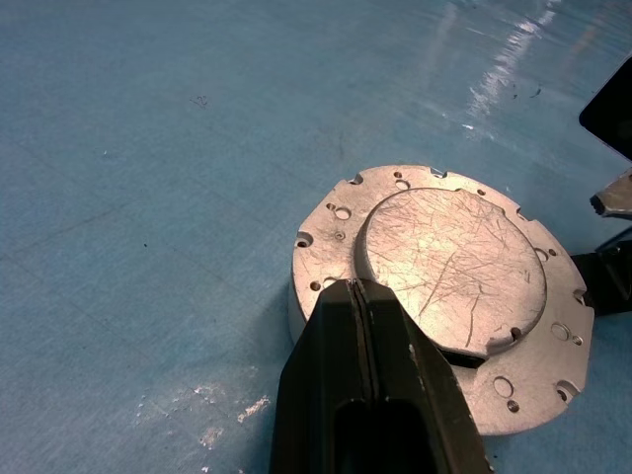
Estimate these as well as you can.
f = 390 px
If I'm looking through this camera, how far away is the lid located at (448, 260)?
1: 11cm
2: 17cm
1

Distance of pixel (327, 175) from the lens?
1: 4cm
2: 9cm
3: 41cm
4: 19cm
4

Work out how far pixel (354, 272) is from the camera's viewpoint.
1: 11cm
2: 6cm
1

How far does the lid located at (448, 260) sit from pixel (162, 325)?
1: 9cm
2: 6cm
1

Let me know the depth of pixel (386, 184).
1: 23cm
2: 13cm
2

What's the depth of pixel (317, 266) in this frame?
1: 3cm
2: 6cm
3: 11cm
4: 20cm
3

How far from the camera would you say pixel (460, 305) is?
1: 10cm
2: 21cm
1

Depth estimate for pixel (162, 325), please.
1: 13cm
2: 18cm
1

